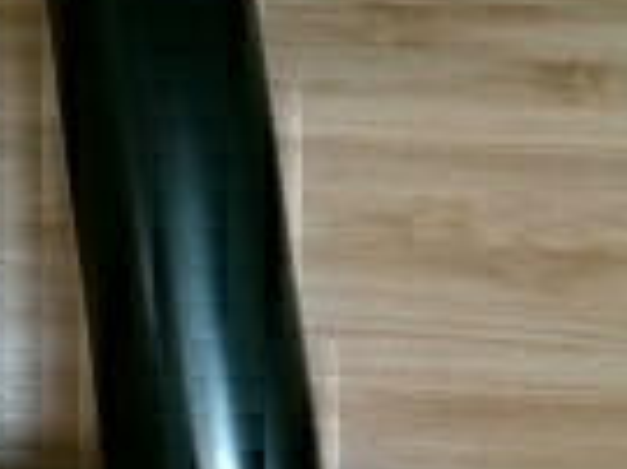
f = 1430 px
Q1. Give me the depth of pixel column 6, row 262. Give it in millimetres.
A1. About 206 millimeters.

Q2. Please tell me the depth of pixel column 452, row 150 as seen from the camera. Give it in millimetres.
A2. About 223 millimeters.

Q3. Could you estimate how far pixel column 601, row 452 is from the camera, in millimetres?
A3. About 228 millimeters.

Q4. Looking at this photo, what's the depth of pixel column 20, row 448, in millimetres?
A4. About 206 millimeters.

